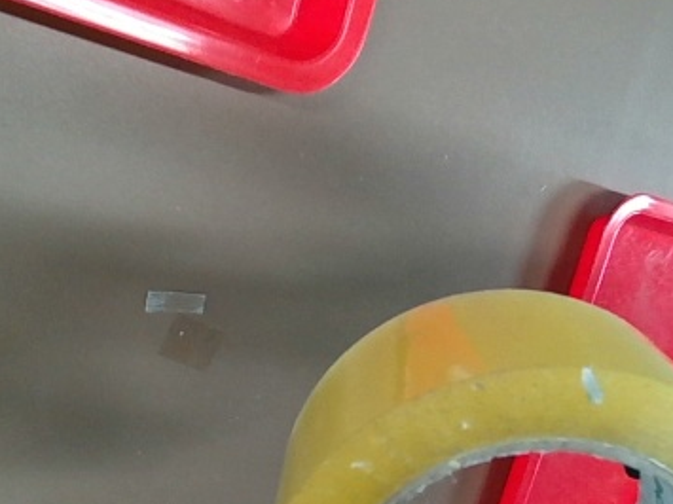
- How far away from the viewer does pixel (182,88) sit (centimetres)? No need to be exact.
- 35 centimetres
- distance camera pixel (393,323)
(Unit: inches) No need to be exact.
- 6 inches
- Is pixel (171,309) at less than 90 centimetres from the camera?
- yes
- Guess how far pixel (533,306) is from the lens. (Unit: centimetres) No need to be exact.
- 15 centimetres
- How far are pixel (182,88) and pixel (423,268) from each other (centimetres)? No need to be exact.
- 19 centimetres
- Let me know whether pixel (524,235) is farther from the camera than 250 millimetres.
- yes
